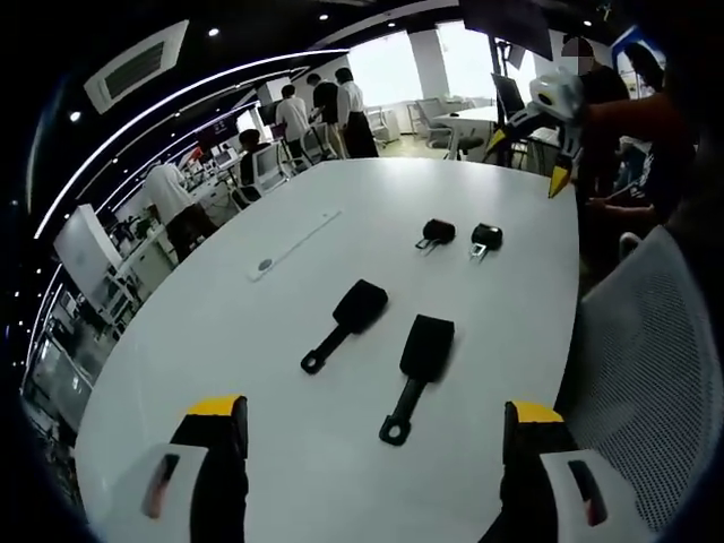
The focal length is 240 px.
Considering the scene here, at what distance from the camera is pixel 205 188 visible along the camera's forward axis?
2.62 metres

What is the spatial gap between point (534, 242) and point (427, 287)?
0.772 feet

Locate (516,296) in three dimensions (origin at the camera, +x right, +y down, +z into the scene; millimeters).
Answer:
(209, 12, 309)

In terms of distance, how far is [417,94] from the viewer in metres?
3.46

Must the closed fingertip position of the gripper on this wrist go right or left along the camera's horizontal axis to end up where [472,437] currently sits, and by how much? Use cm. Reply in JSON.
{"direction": "right", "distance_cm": 10.1}

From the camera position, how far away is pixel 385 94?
3710 mm

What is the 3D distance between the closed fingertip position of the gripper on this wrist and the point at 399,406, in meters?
0.15

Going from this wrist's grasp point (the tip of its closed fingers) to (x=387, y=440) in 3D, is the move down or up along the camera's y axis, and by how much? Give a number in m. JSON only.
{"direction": "down", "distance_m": 0.106}

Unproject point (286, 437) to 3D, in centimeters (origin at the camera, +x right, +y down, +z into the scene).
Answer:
(-10.9, 18.6, 24.6)

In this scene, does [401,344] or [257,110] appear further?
[257,110]

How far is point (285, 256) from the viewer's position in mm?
527

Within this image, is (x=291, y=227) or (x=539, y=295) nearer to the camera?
(x=539, y=295)

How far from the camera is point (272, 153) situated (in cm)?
223.8

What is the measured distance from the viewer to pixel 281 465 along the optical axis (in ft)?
0.72

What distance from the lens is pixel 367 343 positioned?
0.32m

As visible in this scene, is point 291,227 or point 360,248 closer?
point 360,248

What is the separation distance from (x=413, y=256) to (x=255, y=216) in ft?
2.20

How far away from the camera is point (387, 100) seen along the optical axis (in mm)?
3799

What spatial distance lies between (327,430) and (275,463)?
0.283 ft

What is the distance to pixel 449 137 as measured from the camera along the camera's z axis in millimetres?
2115

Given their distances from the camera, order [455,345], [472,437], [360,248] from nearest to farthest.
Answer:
[472,437] → [455,345] → [360,248]

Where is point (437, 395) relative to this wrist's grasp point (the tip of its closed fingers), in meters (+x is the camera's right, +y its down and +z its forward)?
(0.069, 0.063, 0.133)

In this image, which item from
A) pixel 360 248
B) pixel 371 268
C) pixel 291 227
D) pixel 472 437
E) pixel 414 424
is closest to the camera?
pixel 472 437

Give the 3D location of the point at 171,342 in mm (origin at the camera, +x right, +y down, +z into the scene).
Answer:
(-501, 132, 427)

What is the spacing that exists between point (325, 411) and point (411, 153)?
392.0 centimetres

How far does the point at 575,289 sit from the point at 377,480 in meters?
0.39

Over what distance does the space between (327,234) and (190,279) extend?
1.631ft
